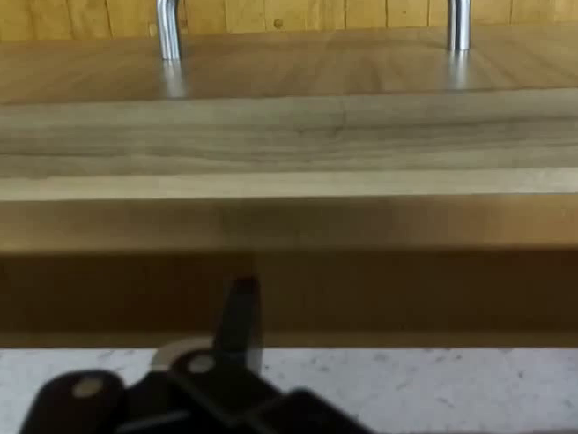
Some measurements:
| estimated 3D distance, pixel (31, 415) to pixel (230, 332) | 40 mm. |
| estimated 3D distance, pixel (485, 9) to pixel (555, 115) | 806 mm. |
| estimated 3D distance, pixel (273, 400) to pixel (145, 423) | 27 mm. |
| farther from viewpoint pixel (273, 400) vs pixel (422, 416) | Pixel (422, 416). |
